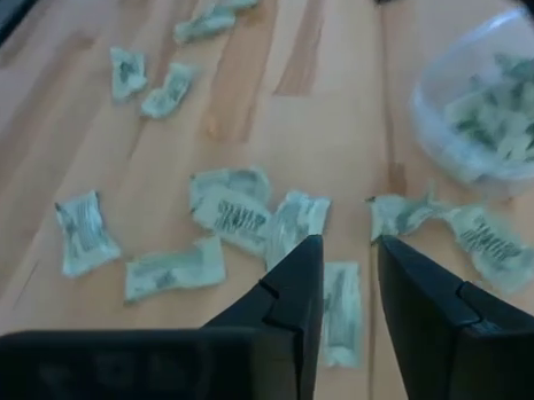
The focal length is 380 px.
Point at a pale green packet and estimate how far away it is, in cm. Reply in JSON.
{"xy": [341, 338], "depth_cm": 18.6}
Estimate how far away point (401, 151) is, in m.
0.253
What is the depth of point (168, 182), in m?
0.257
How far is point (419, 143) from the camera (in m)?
0.253
